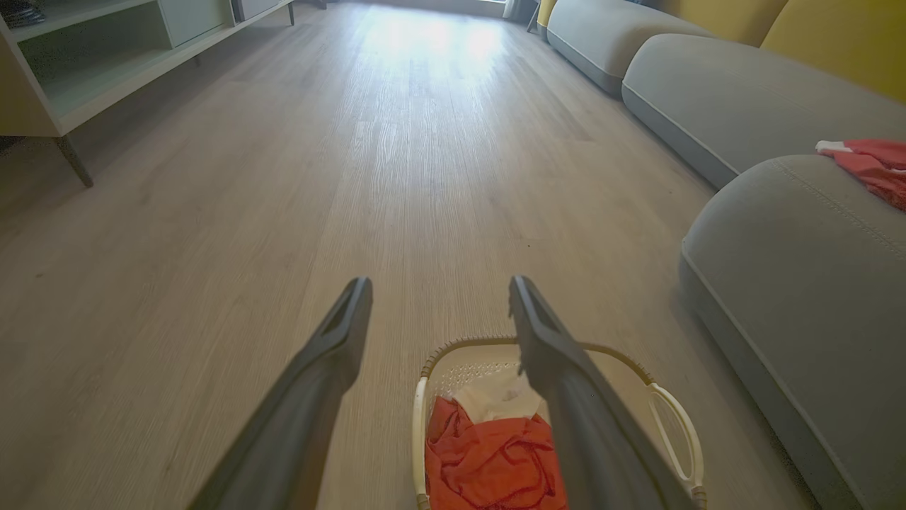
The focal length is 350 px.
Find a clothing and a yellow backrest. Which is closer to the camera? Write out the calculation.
Clothing: at (498, 397), depth ≈ 47.2 cm
Yellow backrest: at (816, 32), depth ≈ 123.2 cm
Depths: 47.2 < 123.2
Answer: clothing
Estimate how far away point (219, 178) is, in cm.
90.1
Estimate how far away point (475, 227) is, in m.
0.86
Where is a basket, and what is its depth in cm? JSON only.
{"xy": [470, 358], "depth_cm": 44.8}
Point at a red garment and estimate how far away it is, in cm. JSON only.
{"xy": [492, 469], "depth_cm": 43.0}
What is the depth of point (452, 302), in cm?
68.3
